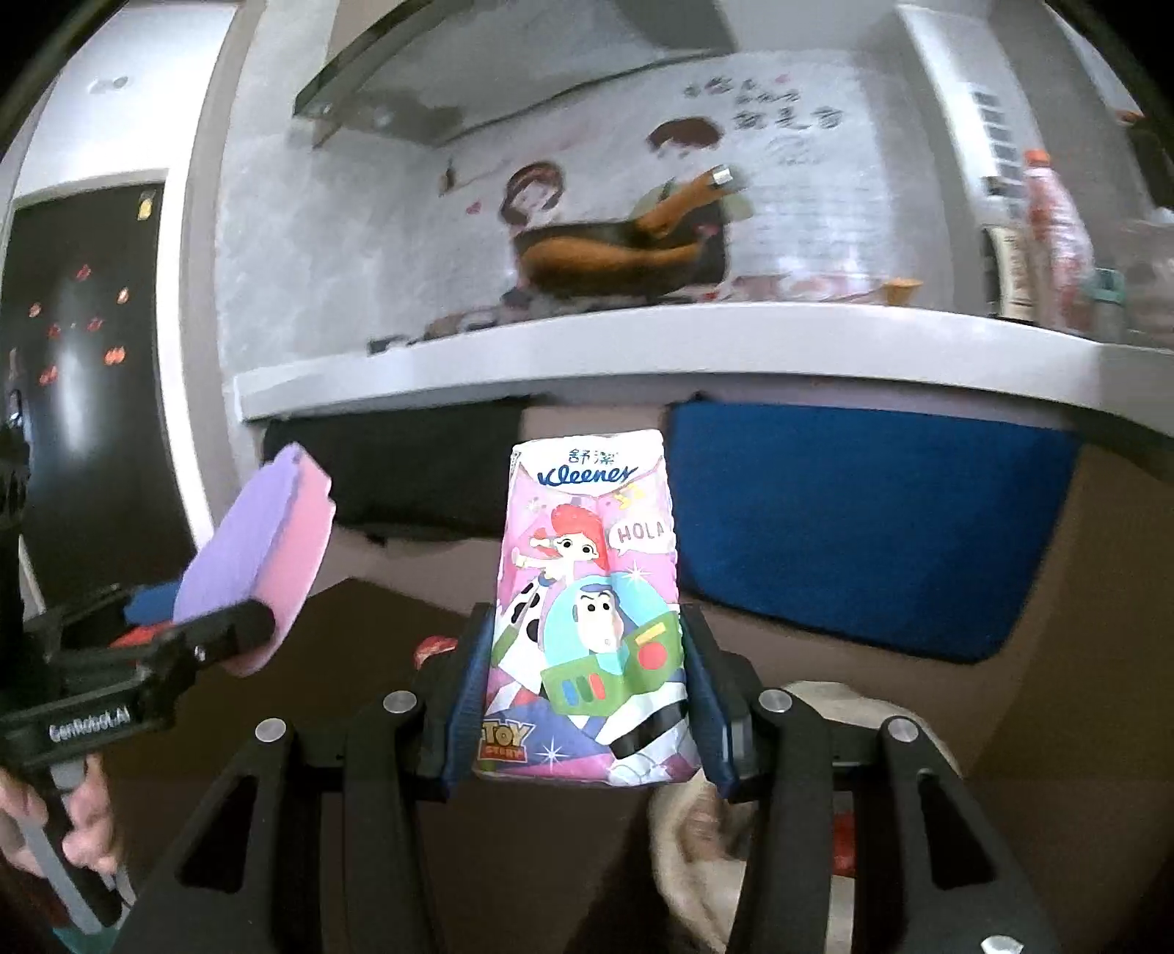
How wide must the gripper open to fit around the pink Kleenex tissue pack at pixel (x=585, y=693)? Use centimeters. ~4.5 cm.
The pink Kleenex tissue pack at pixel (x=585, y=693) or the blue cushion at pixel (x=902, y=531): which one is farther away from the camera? The blue cushion.
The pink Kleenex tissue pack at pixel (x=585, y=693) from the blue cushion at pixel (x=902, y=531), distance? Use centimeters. ~33.4 cm.
